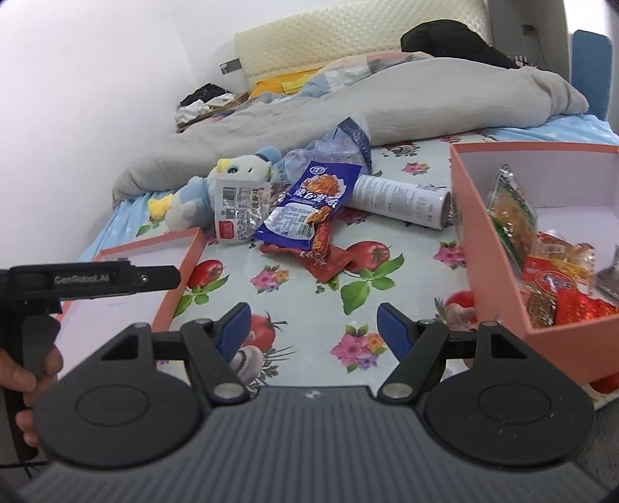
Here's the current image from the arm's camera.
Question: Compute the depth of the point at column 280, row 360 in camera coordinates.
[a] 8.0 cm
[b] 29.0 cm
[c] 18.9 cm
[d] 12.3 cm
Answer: [b] 29.0 cm

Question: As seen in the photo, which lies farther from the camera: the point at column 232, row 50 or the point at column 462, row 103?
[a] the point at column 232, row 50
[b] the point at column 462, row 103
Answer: [a] the point at column 232, row 50

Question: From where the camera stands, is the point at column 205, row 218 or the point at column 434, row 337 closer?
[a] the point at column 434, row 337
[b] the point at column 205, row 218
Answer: [a] the point at column 434, row 337

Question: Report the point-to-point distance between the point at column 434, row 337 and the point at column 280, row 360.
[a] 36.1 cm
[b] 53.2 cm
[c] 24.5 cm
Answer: [c] 24.5 cm

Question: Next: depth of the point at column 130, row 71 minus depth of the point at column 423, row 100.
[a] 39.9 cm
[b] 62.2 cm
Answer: [b] 62.2 cm

